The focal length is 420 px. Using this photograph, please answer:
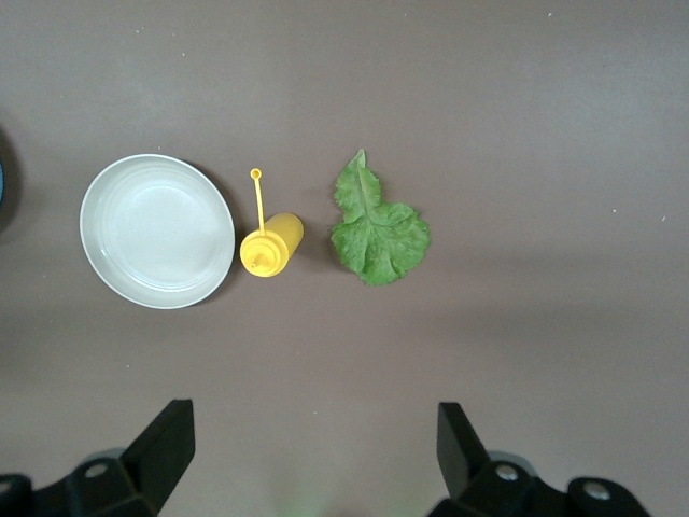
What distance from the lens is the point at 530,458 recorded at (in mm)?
620

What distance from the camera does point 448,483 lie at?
0.133 meters

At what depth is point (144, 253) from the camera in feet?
1.809

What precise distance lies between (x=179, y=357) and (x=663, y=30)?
0.738 metres

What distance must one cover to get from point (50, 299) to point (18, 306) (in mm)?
48

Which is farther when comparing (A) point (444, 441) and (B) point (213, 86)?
(B) point (213, 86)

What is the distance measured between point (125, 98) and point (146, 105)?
0.028m

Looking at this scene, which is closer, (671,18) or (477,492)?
(477,492)

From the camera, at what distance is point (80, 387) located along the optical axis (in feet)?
2.000

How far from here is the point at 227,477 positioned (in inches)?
25.28

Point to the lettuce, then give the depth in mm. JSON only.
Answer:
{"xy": [374, 228], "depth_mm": 530}

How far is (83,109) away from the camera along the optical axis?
515 millimetres

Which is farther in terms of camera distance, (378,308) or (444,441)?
(378,308)

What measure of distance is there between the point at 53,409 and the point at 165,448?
0.648 metres

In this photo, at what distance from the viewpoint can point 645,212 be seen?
52.9 cm

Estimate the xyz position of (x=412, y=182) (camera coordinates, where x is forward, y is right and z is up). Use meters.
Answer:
(0.528, 0.083, 0.098)

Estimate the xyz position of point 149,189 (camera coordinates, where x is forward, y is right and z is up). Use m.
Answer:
(0.530, -0.253, 0.091)

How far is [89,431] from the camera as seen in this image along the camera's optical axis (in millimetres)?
627
